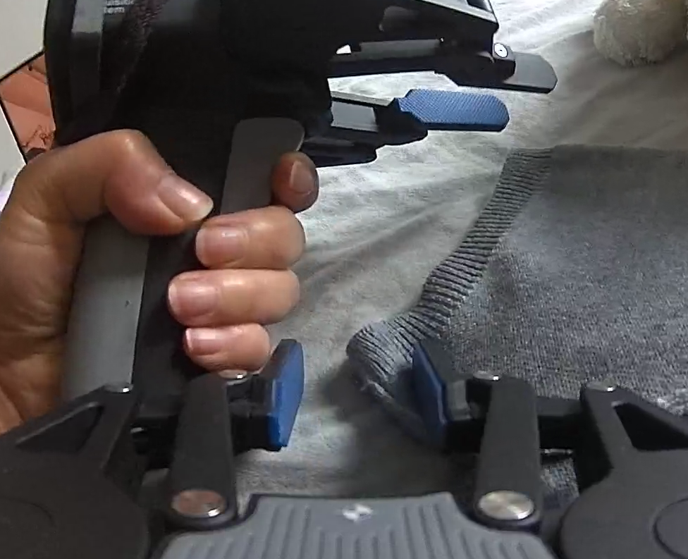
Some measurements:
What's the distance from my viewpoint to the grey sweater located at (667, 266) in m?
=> Around 0.154 m.
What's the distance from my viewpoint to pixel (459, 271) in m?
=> Around 0.192 m.
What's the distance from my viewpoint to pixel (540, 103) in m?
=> Around 0.281 m.
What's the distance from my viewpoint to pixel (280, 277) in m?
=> Around 0.160 m.
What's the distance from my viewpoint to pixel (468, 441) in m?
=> Around 0.097 m.
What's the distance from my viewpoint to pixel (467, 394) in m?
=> Around 0.100 m.
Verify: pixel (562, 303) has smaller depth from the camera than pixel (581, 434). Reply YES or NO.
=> NO.
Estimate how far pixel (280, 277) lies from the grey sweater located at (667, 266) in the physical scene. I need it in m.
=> Around 0.129 m.
